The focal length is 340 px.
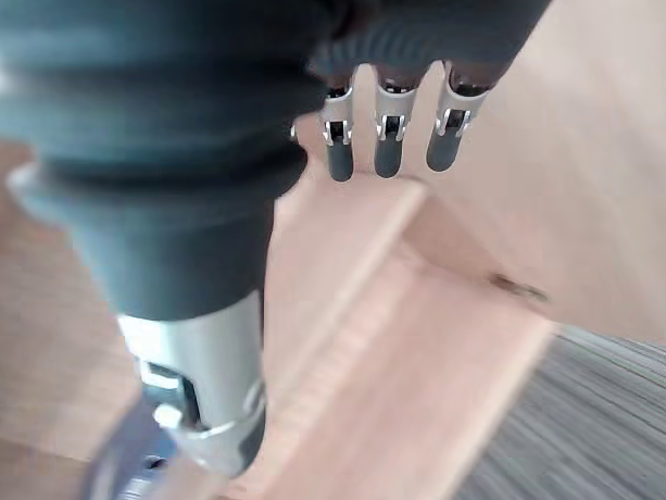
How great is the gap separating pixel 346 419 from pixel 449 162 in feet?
1.56

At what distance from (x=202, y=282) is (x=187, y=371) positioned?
23 mm

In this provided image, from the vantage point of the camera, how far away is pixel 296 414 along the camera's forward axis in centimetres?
54.2

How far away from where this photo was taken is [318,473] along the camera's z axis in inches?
20.15

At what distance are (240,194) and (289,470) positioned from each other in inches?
23.54

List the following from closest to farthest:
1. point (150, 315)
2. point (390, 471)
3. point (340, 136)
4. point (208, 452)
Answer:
point (150, 315)
point (208, 452)
point (340, 136)
point (390, 471)

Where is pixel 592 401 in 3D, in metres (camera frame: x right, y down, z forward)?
(0.406, 0.238, 0.548)

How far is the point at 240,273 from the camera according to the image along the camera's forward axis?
0.07m

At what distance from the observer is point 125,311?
6.4 centimetres

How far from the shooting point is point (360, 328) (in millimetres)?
577

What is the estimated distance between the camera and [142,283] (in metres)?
0.06

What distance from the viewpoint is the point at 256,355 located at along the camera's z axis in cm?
8.2

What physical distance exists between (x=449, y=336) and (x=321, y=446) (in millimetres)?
266

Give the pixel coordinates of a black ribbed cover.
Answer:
(181,119)

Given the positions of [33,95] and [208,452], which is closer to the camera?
[33,95]

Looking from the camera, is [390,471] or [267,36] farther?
[390,471]

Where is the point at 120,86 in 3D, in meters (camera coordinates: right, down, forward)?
(-0.027, -0.021, 0.044)

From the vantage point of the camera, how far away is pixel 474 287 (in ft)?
1.81
